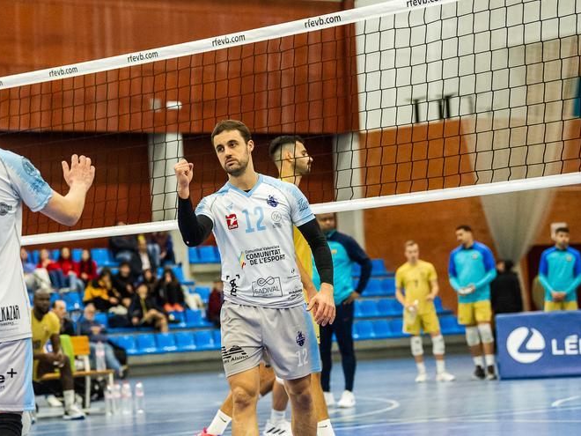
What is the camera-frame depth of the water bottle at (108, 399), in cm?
1318.0
